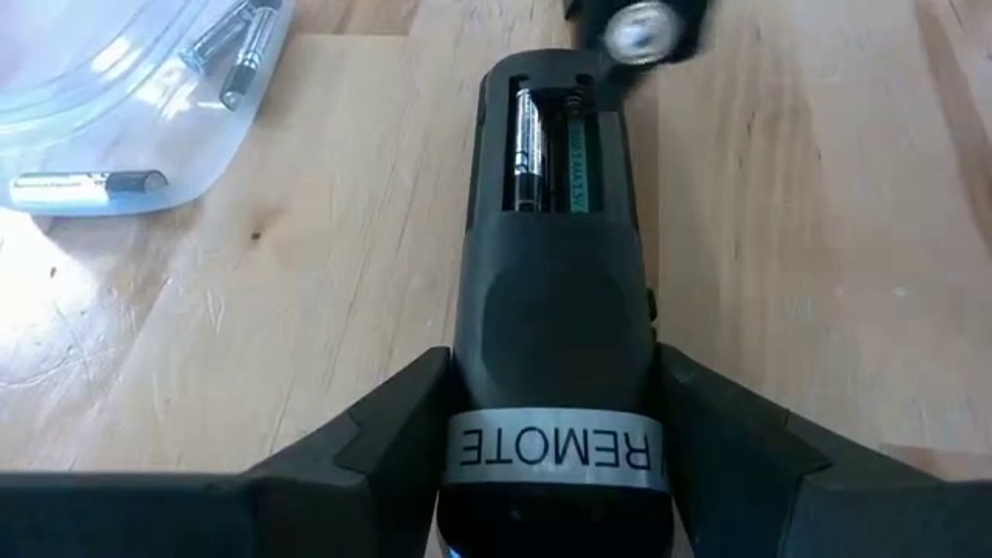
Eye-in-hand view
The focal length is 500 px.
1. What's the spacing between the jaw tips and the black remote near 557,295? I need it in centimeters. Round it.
2
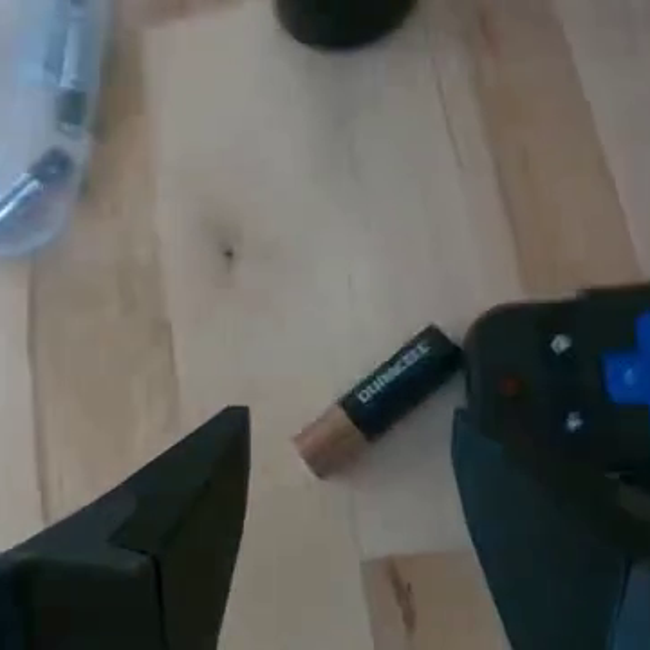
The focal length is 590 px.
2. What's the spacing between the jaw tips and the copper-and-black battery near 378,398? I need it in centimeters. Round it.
3
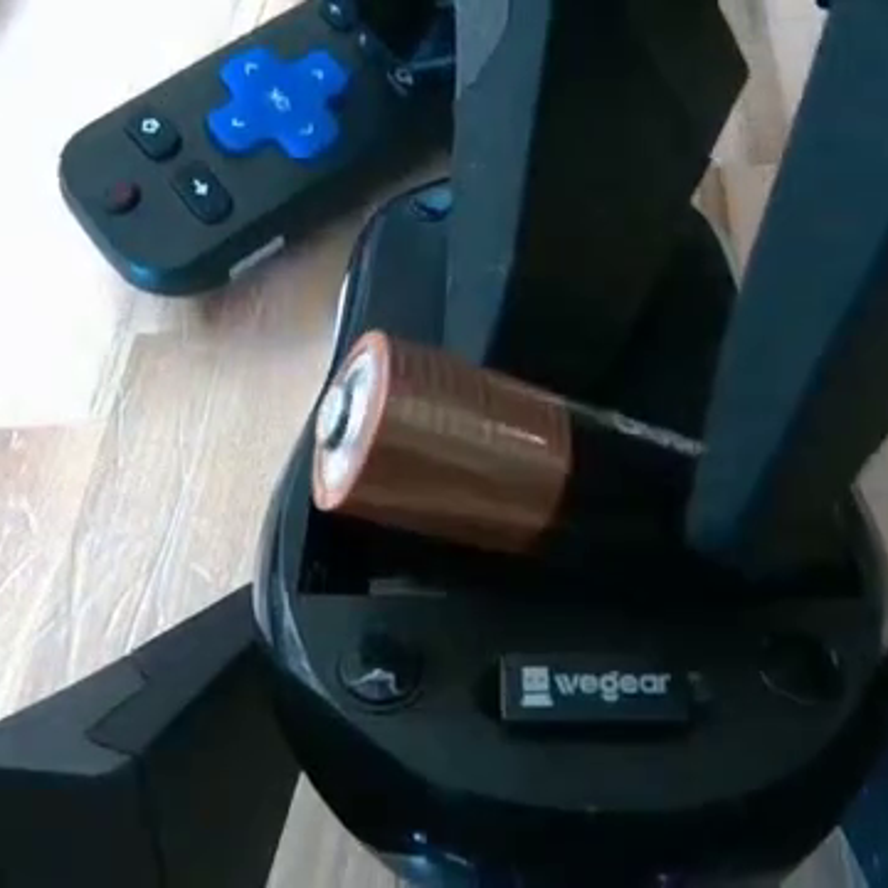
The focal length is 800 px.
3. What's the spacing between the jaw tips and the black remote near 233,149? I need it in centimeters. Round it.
10
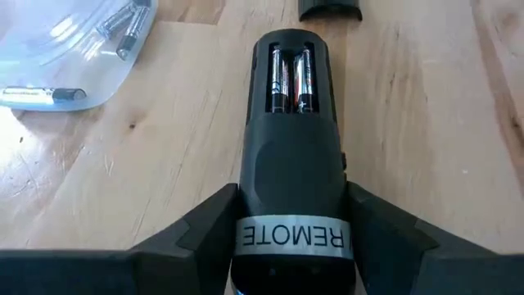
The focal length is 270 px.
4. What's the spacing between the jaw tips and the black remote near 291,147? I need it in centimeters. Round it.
2
